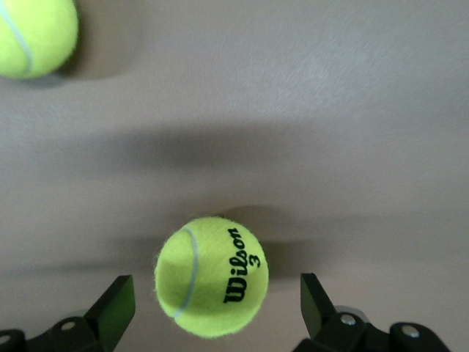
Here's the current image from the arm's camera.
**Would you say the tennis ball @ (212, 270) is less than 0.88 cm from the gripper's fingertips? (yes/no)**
no

